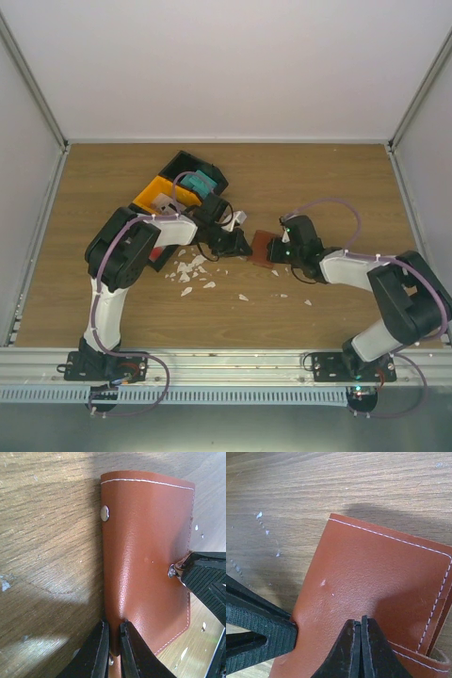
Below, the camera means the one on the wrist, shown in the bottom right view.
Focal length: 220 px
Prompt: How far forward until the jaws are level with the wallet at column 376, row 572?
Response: 20 mm or so.

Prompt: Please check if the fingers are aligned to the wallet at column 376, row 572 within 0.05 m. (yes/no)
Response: Yes.

